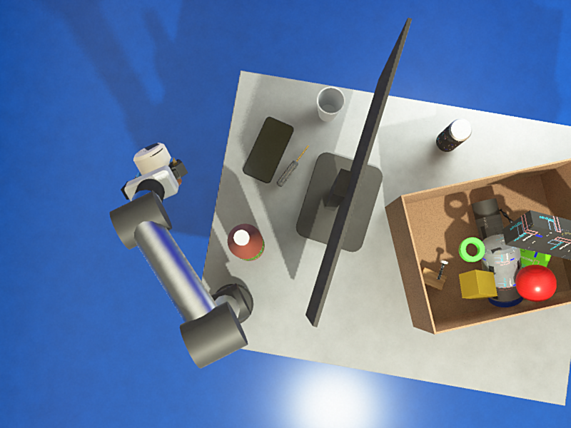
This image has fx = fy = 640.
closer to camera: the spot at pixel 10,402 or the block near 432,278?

block near 432,278

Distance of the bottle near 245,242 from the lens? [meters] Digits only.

1.27

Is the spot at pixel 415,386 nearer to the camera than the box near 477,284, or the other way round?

box near 477,284

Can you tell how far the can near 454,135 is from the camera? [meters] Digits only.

1.46

